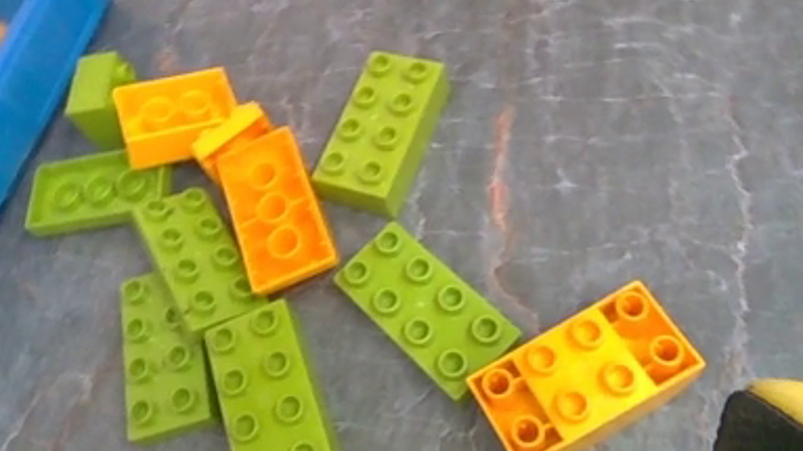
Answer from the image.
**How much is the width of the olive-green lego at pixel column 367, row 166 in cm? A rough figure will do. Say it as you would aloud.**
four centimetres

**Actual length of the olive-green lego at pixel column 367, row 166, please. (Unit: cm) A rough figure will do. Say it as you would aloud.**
seven centimetres

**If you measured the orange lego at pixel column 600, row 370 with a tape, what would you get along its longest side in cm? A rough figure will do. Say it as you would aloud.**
six centimetres

